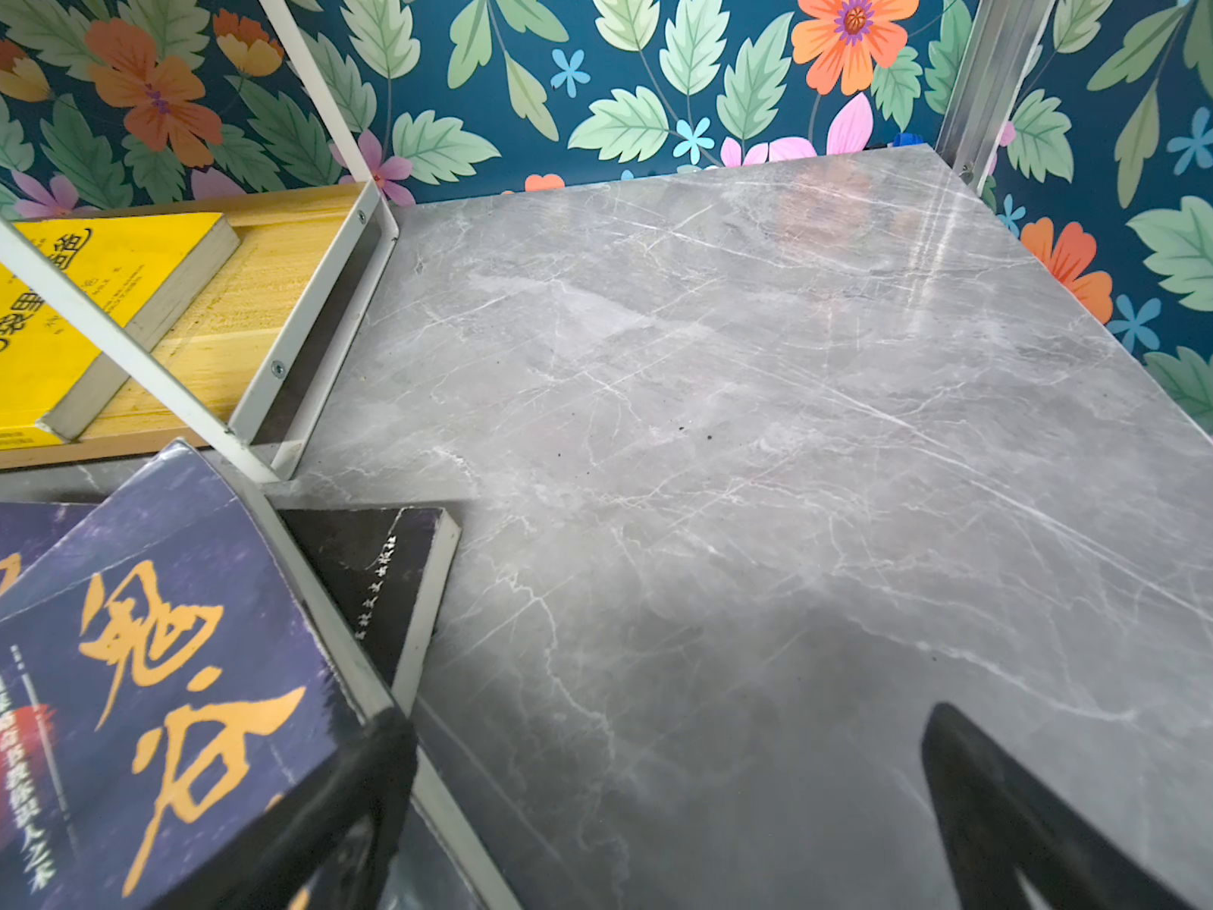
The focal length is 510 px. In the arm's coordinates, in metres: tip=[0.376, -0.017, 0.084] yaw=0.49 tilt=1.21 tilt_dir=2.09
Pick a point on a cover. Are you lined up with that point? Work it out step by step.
Cover: at (121, 712)
Spot straight below the gripper: (677, 803)
Offset right in the image ≈ -0.149 m
Offset up in the image ≈ 0.017 m
Image right, in the arm's axes = (cos(yaw), sin(yaw)) = (cos(0.49), sin(0.49)) = (0.882, 0.471)
Image up, in the arm's axes = (-sin(yaw), cos(yaw)) = (-0.471, 0.882)
Move = offset right * image right + offset up * image up = -0.149 * (0.882, 0.471) + 0.017 * (-0.471, 0.882) = (-0.139, -0.055) m
Target = tip + move = (0.376, -0.017) + (-0.139, -0.055) = (0.237, -0.072) m
Length of the move = sqrt((-0.139)^2 + (-0.055)^2) = 0.149 m
Lined up (within 0.02 m)? 0.149 >= 0.02, so no
